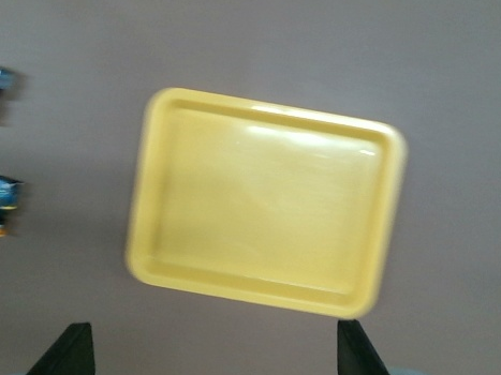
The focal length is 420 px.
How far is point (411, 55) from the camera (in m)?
0.546
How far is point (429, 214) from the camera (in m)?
0.563
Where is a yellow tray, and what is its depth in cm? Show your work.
Pixel: (265, 201)
Endpoints: (136, 181), (390, 225)
Apparent span = √((390 - 136)² + (225 - 181)²) = 258 px
Actual span ≈ 33.6 cm
Depth = focal length × actual span / apparent span = 420 × 33.6 / 258 = 54.7 cm
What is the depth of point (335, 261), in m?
0.571
